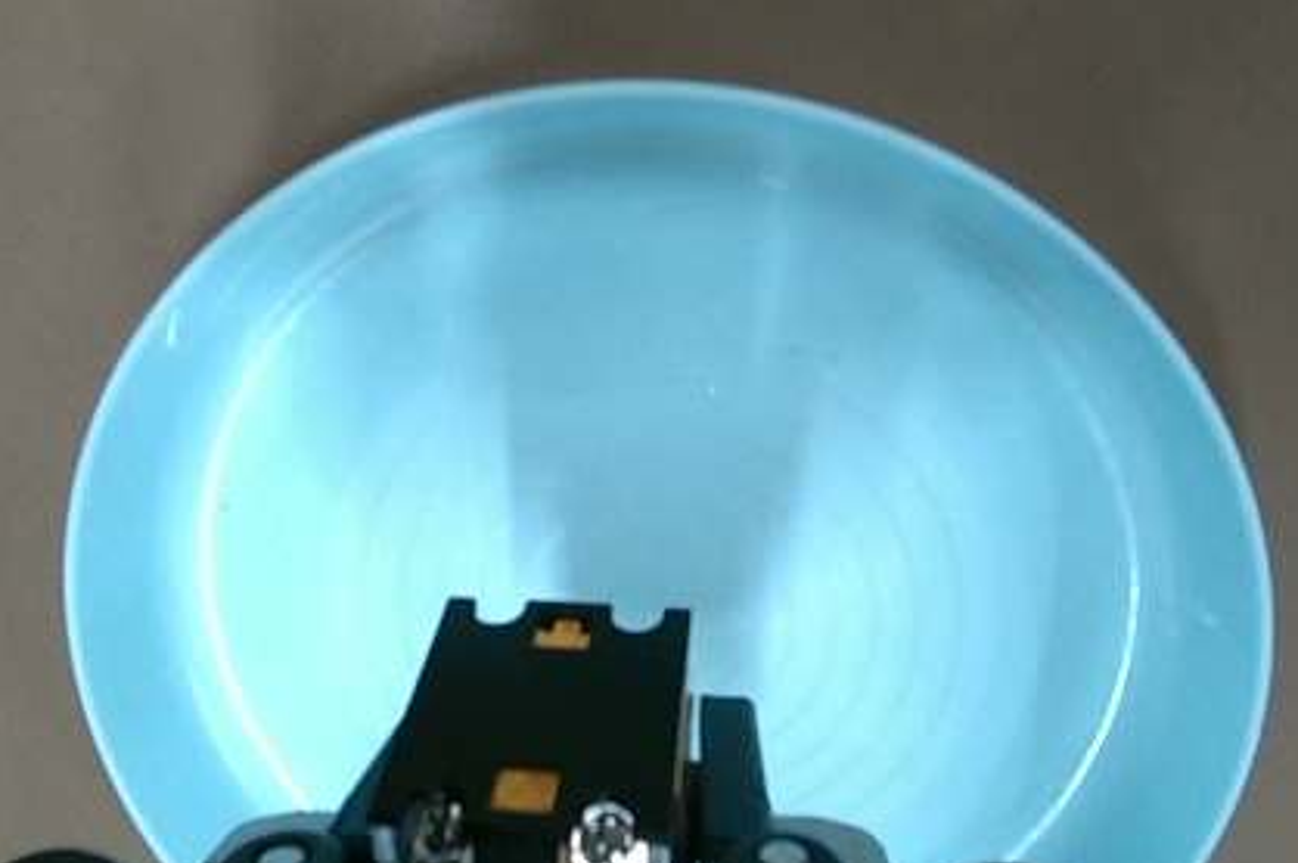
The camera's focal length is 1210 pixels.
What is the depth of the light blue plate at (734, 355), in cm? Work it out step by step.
Physical size ≈ 17.5 cm
Opposite edges: (82, 458), (1260, 530)
Size in the image = sqrt((1260 - 82)^2 + (530 - 458)^2) = 1180 px
Depth = focal length * physical size / size in the image = 1210 * 17.5 / 1180 = 17.9 cm
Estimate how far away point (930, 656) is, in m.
0.196
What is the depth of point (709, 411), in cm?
18.4
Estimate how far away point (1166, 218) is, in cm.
17.6
